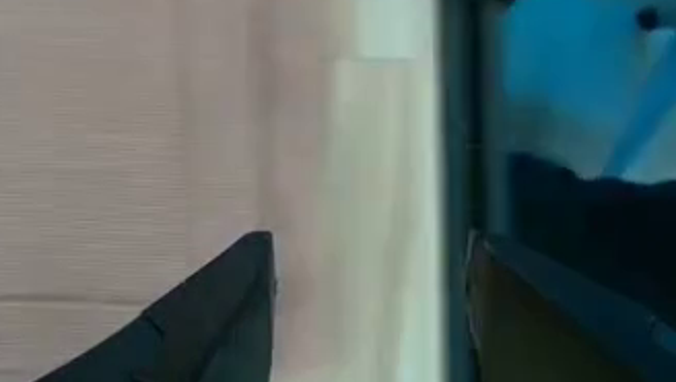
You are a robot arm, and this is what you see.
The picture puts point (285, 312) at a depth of 17.3cm.
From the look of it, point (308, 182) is 17.3cm from the camera.
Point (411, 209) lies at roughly 18.1cm from the camera.
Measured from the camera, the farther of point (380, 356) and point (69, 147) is point (380, 356).
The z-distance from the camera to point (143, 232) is 16.2cm.
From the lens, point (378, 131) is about 17.7cm away.
